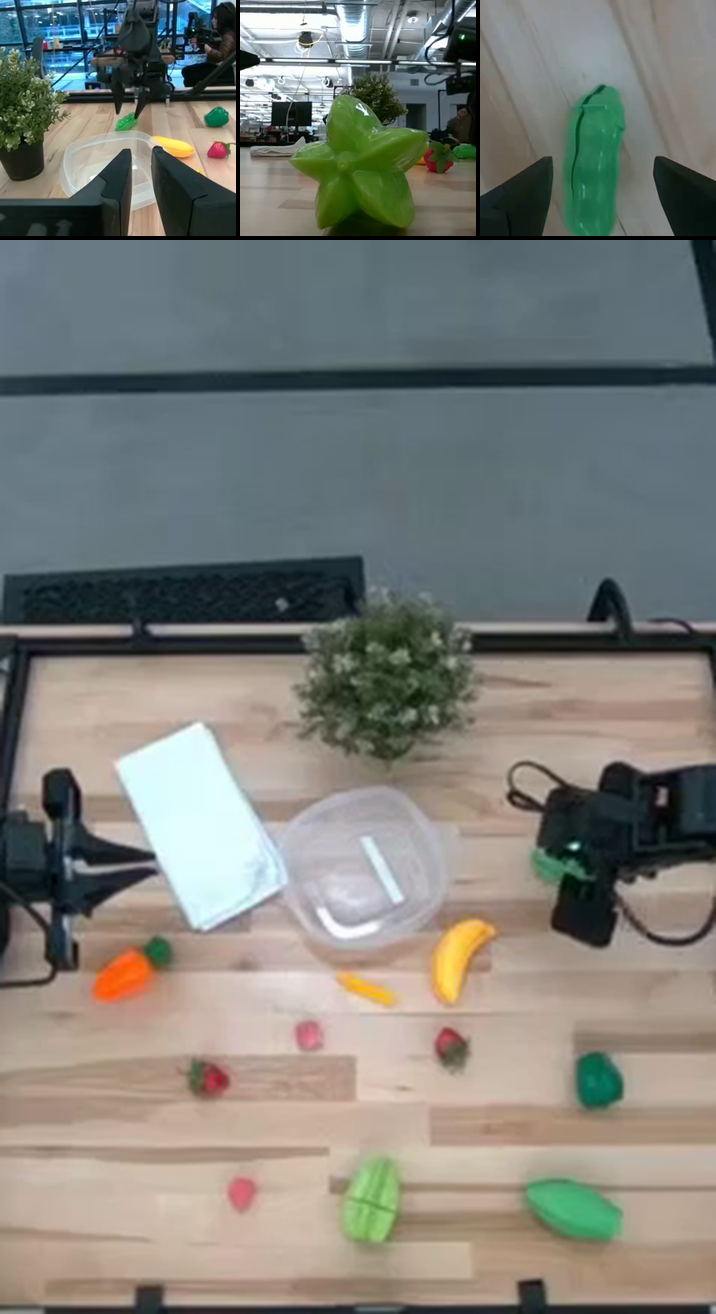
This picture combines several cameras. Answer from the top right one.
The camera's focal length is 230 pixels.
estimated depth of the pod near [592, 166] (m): 0.11
